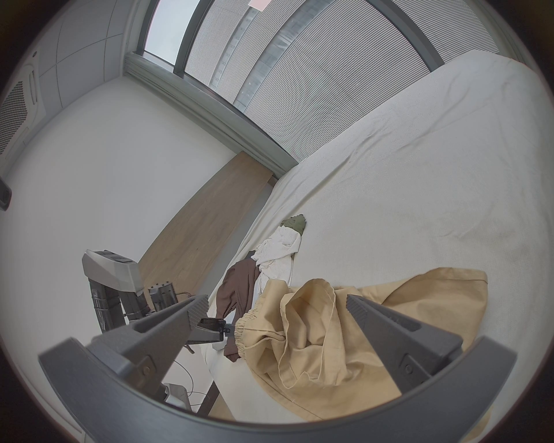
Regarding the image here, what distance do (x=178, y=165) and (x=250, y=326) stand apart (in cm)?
128.1

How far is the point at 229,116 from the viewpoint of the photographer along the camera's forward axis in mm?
1082

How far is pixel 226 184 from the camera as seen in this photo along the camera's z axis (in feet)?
3.77

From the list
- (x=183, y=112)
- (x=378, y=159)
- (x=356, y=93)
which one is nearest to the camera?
(x=378, y=159)

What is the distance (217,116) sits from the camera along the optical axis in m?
1.08

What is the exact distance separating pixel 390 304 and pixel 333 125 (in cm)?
125.7

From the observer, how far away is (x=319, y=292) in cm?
23.3

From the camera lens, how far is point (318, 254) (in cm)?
36.8

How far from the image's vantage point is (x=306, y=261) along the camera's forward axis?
0.39 metres

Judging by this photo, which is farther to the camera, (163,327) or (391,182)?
(391,182)

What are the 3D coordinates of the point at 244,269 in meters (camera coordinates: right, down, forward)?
(-0.121, 0.182, 0.554)

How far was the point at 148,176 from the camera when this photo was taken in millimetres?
880

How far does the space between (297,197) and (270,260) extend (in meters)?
0.39

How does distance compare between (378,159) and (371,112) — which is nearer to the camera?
(378,159)

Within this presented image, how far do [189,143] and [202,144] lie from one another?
129 millimetres

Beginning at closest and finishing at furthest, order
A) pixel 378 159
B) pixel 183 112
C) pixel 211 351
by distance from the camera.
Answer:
1. pixel 378 159
2. pixel 211 351
3. pixel 183 112

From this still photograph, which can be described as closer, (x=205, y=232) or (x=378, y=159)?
(x=378, y=159)

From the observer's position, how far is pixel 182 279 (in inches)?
30.67

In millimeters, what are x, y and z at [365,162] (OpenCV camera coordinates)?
(301, -201, 438)

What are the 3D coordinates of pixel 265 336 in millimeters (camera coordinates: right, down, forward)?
(-17, 186, 207)

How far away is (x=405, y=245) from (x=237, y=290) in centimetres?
50.6

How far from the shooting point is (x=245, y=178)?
1.27 m

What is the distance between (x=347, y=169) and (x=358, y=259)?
0.38 meters
